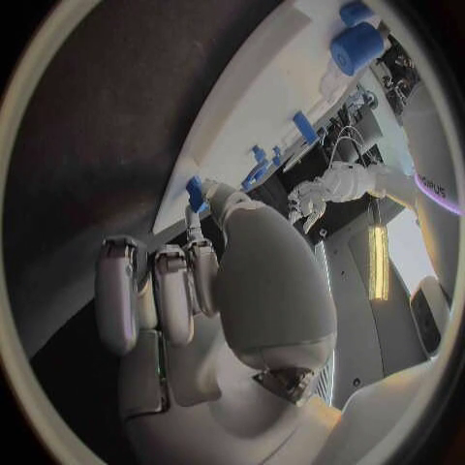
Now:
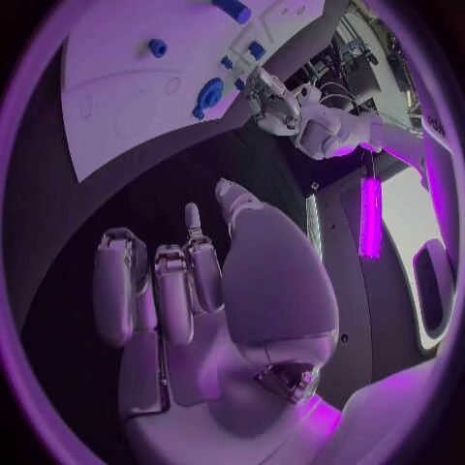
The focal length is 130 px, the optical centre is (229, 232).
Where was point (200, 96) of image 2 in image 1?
[250, 173]
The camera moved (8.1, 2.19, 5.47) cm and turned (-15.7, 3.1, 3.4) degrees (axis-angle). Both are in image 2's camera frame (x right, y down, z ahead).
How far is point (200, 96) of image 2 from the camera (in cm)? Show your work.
Same point in image 1: (250, 173)
Lens distortion: too large to triangulate
Depth by eye ≈ 19.1 cm
